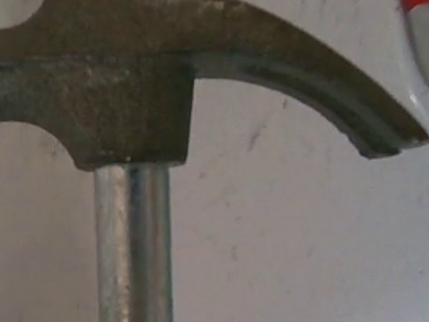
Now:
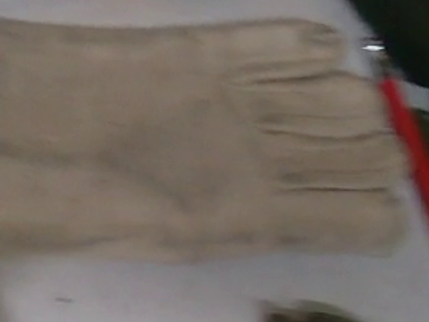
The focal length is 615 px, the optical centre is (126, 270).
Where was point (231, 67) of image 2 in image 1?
out of view
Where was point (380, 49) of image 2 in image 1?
out of view
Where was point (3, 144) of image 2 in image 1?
out of view
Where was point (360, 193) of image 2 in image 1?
out of view
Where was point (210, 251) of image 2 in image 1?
out of view
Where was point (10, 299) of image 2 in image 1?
out of view
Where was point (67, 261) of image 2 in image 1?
out of view
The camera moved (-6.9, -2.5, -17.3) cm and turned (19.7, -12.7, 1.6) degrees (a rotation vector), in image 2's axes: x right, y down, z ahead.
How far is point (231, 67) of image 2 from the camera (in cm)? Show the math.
Match in image 1: out of view, so can't triangulate
Estimated depth ≈ 32.1 cm
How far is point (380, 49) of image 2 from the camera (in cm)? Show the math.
Match in image 1: out of view, so can't triangulate
Estimated depth ≈ 36.4 cm
